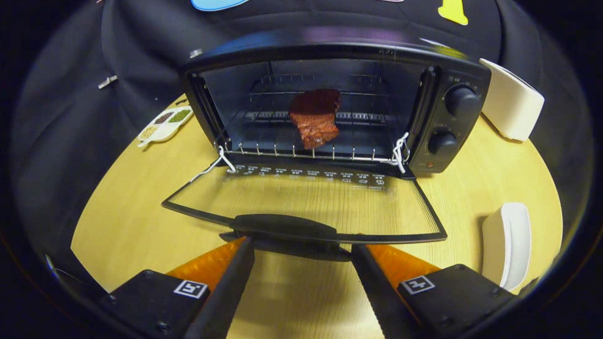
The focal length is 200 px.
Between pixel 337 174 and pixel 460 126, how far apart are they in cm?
17.9

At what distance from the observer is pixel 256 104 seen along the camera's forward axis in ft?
1.06

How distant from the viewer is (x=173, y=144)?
1.247ft

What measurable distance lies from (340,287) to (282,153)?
8.54 inches

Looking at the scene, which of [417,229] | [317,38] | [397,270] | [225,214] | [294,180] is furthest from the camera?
[294,180]

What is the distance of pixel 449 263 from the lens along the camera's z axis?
0.16 meters

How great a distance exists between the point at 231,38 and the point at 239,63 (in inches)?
22.33

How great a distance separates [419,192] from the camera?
0.24 metres

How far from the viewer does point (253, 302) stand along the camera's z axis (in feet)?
0.53

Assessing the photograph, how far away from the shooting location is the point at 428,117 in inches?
6.73

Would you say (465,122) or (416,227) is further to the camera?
(416,227)

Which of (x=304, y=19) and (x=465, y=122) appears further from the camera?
(x=304, y=19)

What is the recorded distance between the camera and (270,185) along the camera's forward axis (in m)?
0.28

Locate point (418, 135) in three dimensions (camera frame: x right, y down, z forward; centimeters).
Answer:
(13.4, -4.3, 19.7)

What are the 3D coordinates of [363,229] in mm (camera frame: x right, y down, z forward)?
(72, 80, 215)

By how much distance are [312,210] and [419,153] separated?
155mm

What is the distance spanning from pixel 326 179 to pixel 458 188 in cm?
20.5

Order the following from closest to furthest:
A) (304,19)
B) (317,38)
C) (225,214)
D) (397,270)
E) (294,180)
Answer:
(397,270) → (317,38) → (225,214) → (294,180) → (304,19)

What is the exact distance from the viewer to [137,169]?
13.62 inches

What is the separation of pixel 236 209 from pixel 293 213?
7.7 centimetres

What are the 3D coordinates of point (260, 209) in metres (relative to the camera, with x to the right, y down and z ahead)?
(-0.053, 0.059, 0.250)

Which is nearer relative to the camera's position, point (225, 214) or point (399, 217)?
point (399, 217)

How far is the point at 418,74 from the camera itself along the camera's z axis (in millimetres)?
151
